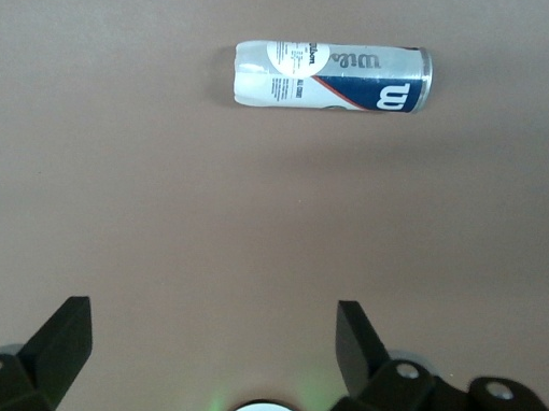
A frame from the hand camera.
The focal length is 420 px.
Length of the can (longest side) in mm?
roughly 213 millimeters
Judging by the image, how wide do you think the can is in mm?
roughly 70 millimeters
